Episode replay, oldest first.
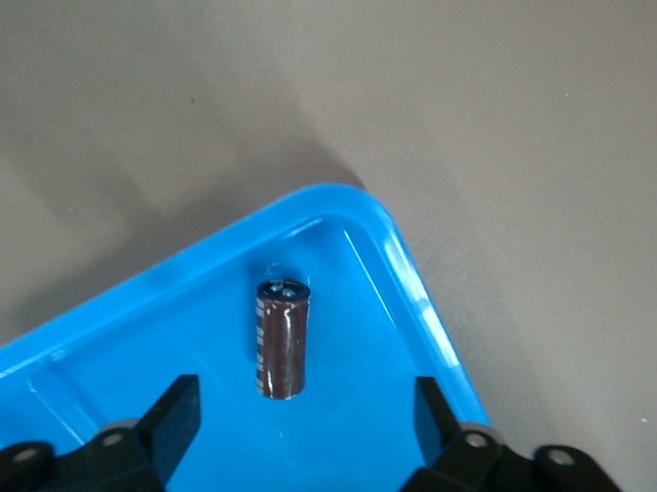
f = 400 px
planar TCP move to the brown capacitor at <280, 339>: Left: 1.7 centimeters / up: 1.1 centimeters
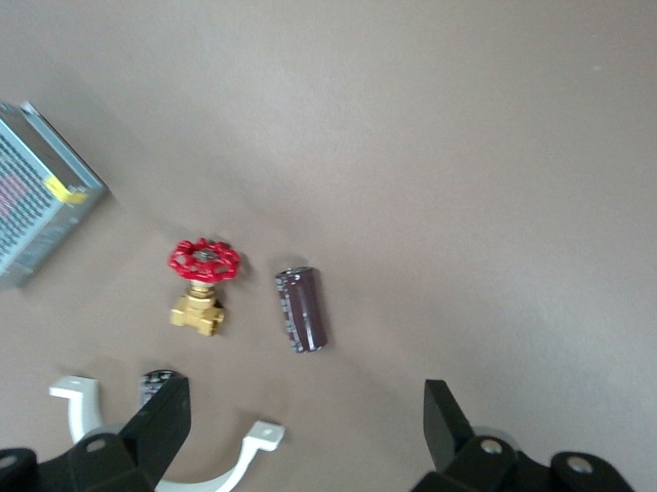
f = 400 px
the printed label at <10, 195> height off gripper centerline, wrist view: Up: 9.2 centimeters
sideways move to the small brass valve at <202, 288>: Left: 8.9 centimeters
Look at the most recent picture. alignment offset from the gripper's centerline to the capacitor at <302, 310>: Left: 1.2 centimeters / up: 0.5 centimeters
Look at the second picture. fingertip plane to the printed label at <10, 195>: 14.7 centimeters
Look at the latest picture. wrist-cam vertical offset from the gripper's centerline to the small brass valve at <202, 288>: Up: 2.0 centimeters
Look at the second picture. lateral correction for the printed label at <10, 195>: Left
